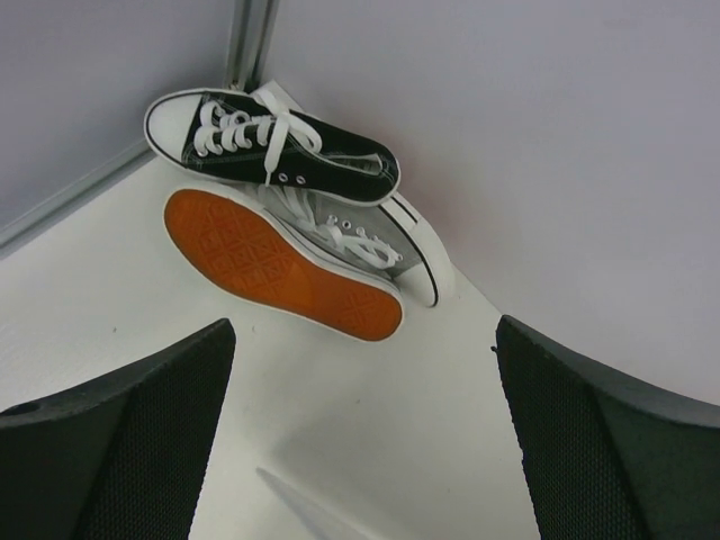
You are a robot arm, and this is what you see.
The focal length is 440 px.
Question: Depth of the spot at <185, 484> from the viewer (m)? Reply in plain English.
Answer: Relative to the camera, the spot at <185, 484> sits at a depth of 0.111 m.

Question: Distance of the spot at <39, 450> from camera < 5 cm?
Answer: No.

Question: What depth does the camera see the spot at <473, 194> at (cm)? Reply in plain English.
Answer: The distance from the camera to the spot at <473, 194> is 45.1 cm.

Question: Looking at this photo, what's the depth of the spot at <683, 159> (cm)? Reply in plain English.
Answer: The spot at <683, 159> sits 30.4 cm from the camera.

